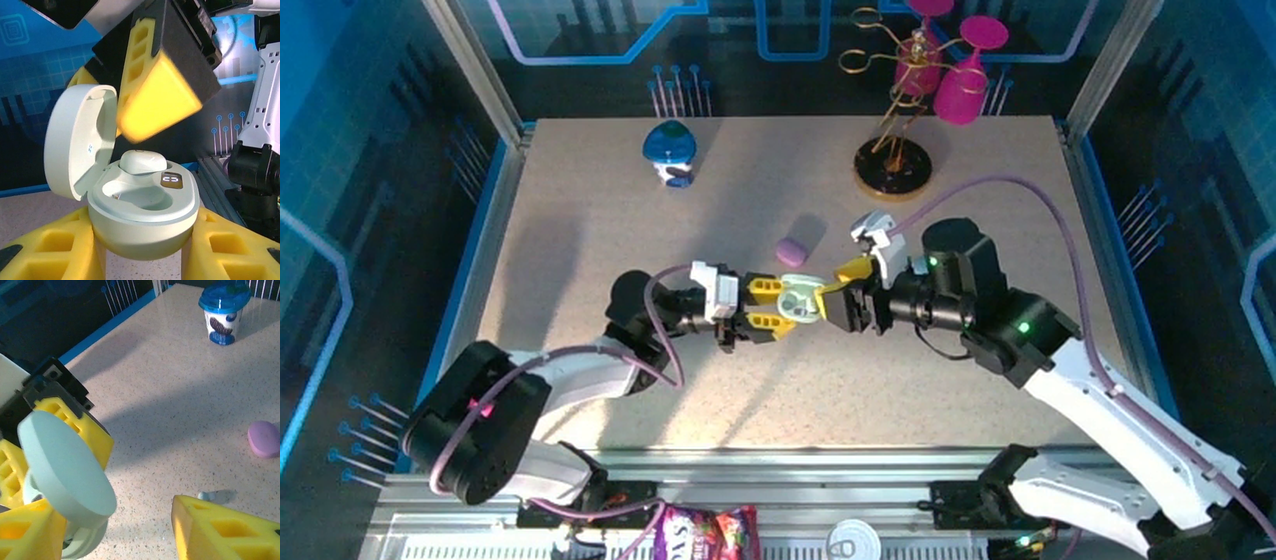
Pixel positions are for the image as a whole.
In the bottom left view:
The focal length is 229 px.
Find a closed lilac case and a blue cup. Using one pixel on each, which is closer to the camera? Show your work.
Closed lilac case: pixel (265, 438), depth ≈ 34.3 cm
Blue cup: pixel (224, 309), depth ≈ 44.6 cm
Depths: 34.3 < 44.6
Closer: closed lilac case
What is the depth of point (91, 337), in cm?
75.6
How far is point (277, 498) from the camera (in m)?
0.315
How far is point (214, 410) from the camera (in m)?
0.430
